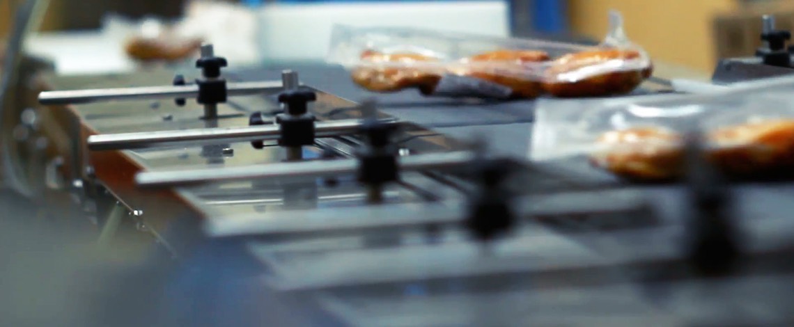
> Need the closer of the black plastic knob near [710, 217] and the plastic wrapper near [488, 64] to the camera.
The black plastic knob is closer to the camera.
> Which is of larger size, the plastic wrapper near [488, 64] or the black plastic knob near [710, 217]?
The plastic wrapper is bigger in reality.
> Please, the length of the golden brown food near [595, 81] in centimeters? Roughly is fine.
I'd say 9 centimeters.
